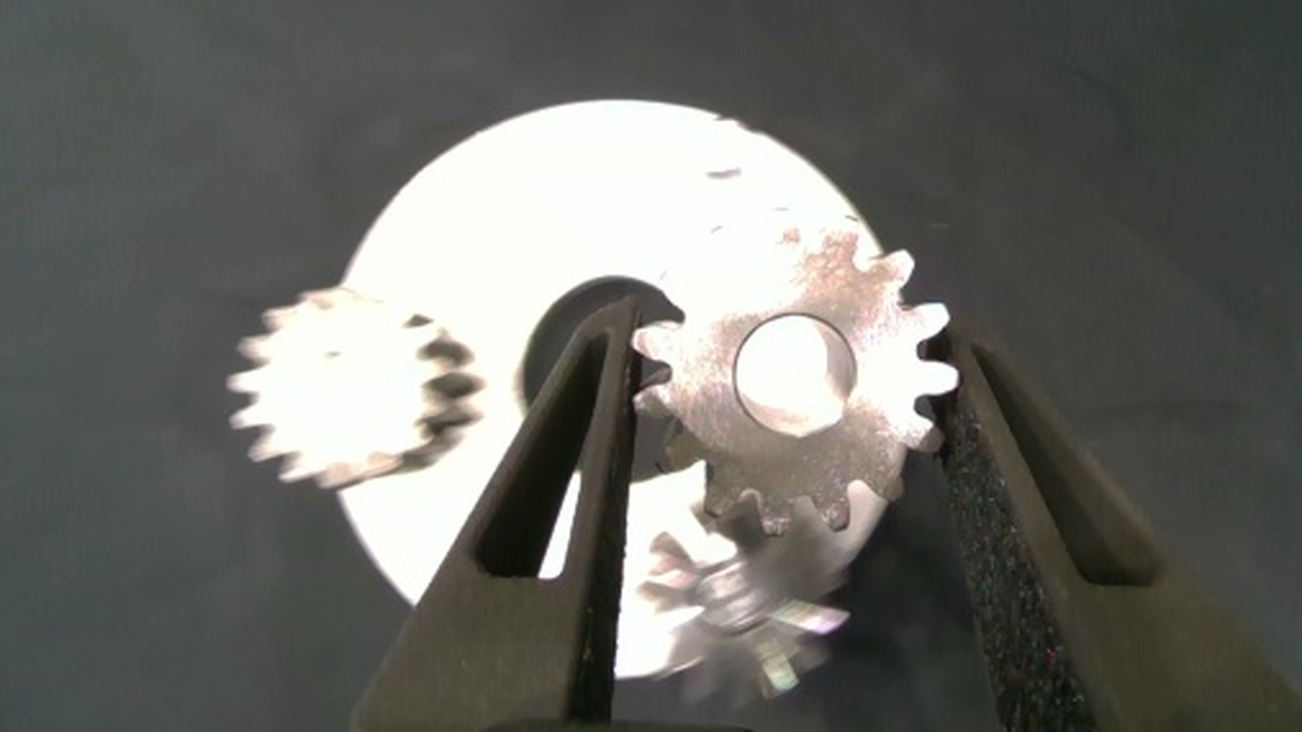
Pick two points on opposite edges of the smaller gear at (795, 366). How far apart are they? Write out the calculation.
Actual size ≈ 3.8 cm
Endpoints: (697, 255), (900, 486)
Apparent size = sqrt((900 - 697)^2 + (486 - 255)^2) = 308 px
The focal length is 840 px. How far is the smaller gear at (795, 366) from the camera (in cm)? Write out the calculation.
Distance = focal length * actual size / apparent size = 840 * 3.8 / 308 = 10.4 cm
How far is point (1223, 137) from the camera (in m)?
0.21
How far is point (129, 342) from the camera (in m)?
0.22
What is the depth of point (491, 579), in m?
0.08
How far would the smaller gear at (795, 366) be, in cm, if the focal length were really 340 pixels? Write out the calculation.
Distance = focal length * actual size / apparent size = 340 * 3.8 / 308 = 4.2 cm
